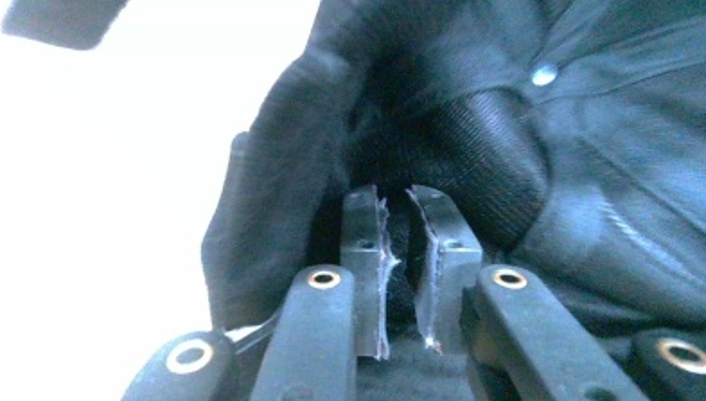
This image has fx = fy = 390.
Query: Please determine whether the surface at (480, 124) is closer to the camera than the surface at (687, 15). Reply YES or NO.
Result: YES.
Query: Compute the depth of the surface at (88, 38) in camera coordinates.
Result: 0.171 m.
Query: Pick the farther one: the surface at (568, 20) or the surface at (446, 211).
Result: The surface at (568, 20).
